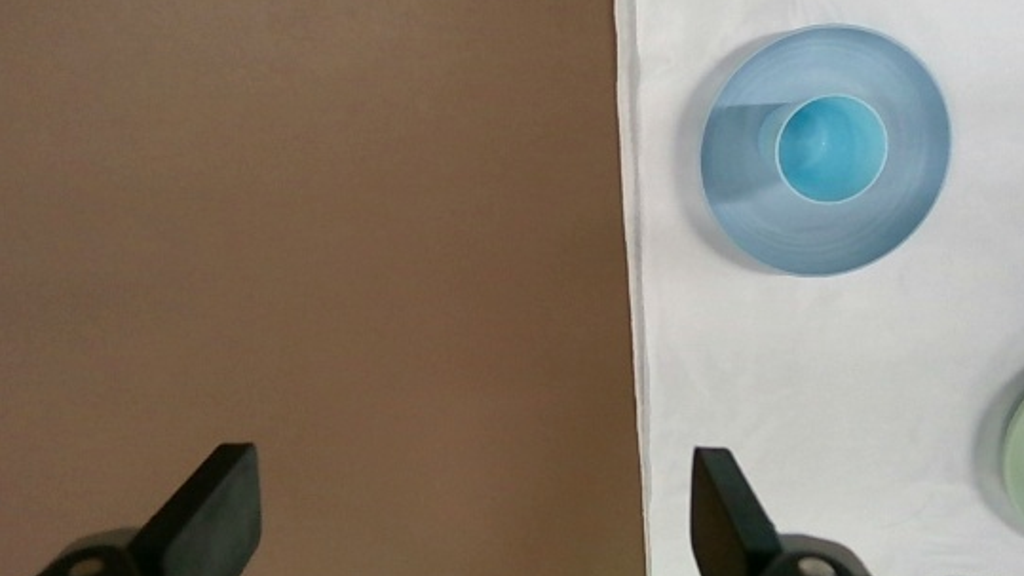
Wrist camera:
the blue plate at (791,232) - width - 20.0 cm.
